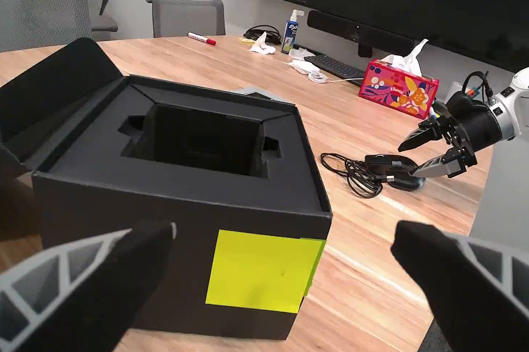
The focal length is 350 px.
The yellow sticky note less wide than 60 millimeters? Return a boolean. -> false
